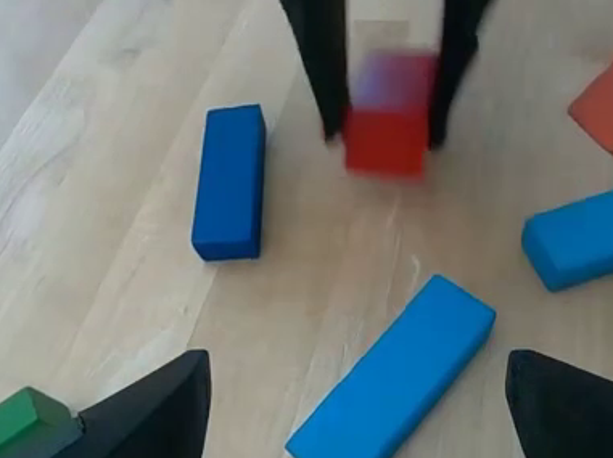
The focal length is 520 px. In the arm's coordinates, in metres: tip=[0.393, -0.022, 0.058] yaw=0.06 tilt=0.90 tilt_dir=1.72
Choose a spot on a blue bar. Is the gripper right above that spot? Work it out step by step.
Blue bar: at (393, 384)
Going straight down, the gripper lands at: (361, 446)
Gap right in the image ≈ 0.011 m
Gap up in the image ≈ 0.018 m
Image right, in the arm's axes = (cos(yaw), sin(yaw)) = (cos(0.06), sin(0.06)) = (0.998, 0.060)
Image up, in the arm's axes = (-sin(yaw), cos(yaw)) = (-0.060, 0.998)
Move = gap right · image right + gap up · image up = 0.011 · (0.998, 0.060) + 0.018 · (-0.060, 0.998) = (0.010, 0.019) m
Target = tip + move = (0.393, -0.022) + (0.010, 0.019) = (0.403, -0.003) m
Length of the move = √(0.010² + 0.019²) = 0.021 m
Lined up (within 0.02 m)? 0.021 ≥ 0.02, so no
